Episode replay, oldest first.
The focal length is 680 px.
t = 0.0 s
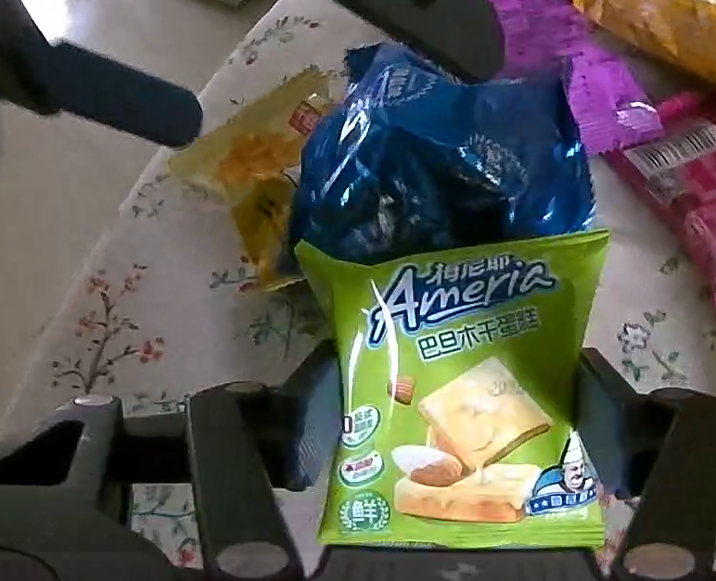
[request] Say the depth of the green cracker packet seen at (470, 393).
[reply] 12.9 cm
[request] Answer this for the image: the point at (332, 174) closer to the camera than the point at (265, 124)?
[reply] Yes
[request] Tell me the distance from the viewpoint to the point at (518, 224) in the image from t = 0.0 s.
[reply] 15.2 cm
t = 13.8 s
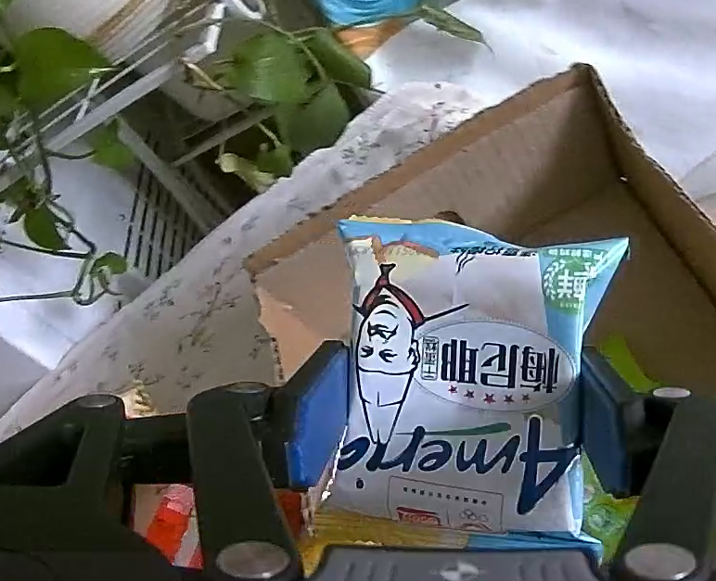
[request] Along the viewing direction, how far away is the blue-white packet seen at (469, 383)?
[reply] 13.1 cm
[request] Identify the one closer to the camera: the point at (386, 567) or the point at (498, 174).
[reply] The point at (386, 567)
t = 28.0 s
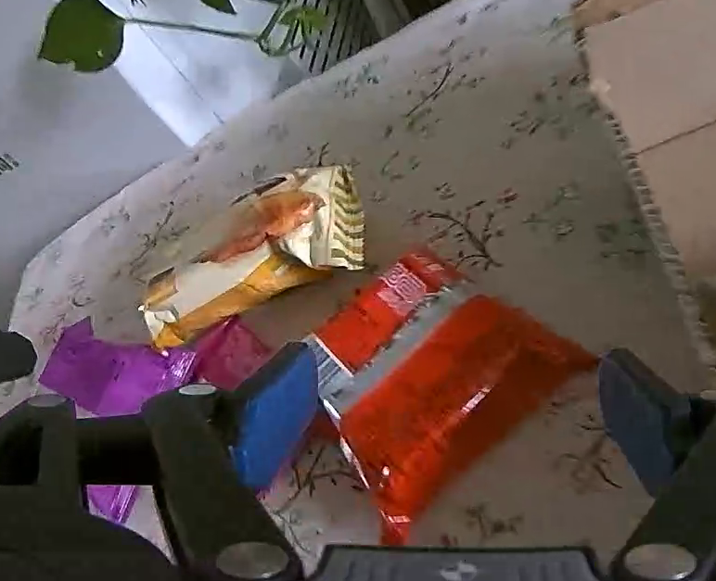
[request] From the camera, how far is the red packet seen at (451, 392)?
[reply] 22.9 cm
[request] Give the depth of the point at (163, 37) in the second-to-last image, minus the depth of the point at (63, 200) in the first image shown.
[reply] -34.9 cm
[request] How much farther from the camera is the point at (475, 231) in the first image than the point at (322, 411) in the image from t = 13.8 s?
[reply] 3.6 cm
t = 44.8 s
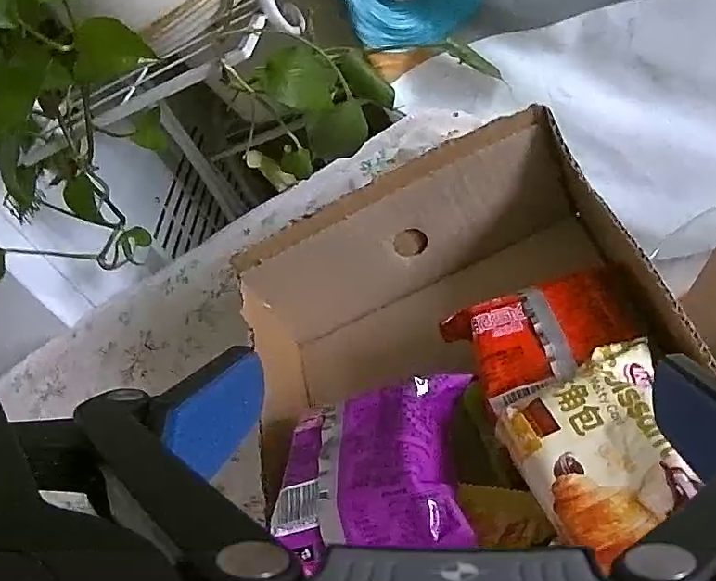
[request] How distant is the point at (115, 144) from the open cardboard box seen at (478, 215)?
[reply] 49.2 cm
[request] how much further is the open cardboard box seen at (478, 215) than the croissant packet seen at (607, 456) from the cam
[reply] 15.5 cm
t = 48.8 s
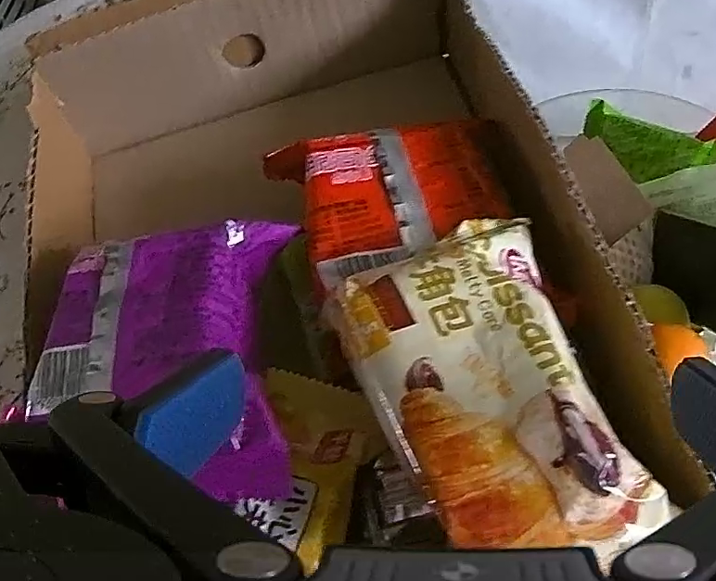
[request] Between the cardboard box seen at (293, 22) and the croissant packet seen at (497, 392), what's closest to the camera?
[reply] The croissant packet
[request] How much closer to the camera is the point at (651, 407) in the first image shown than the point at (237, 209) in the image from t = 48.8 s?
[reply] 20.5 cm
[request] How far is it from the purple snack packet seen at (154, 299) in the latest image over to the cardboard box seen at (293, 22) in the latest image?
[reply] 14.8 cm
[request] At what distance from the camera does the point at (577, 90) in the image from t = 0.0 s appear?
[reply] 21.4 cm
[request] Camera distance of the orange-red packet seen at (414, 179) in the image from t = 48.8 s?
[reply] 23.7 cm
